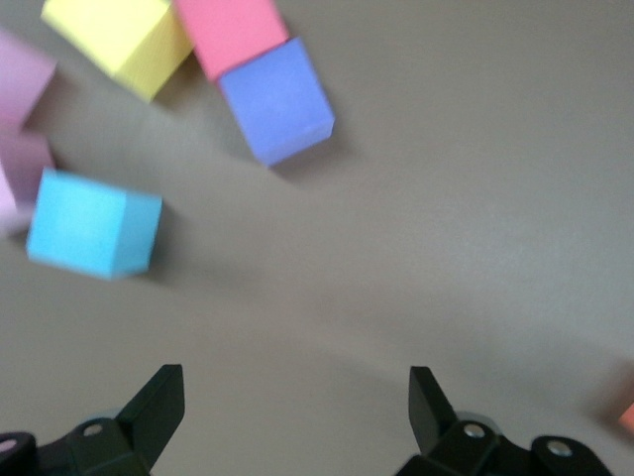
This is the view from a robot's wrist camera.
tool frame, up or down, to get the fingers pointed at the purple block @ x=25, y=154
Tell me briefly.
Go up.
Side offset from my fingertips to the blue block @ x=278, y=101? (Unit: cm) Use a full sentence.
Seen from the wrist camera, the blue block @ x=278, y=101 is offset from the fingertips by 1.8 cm to the left.
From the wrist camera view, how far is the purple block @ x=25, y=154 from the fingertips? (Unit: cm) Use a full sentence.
The gap between the jaw tips and the purple block @ x=25, y=154 is about 27.9 cm.
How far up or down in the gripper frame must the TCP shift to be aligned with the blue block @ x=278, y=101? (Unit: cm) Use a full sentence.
In the gripper's frame, the blue block @ x=278, y=101's up/down displacement from the approach line is 14.8 cm up.
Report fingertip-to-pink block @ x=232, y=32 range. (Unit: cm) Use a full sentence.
From the fingertips, the distance to the pink block @ x=232, y=32 comes to 22.8 cm.
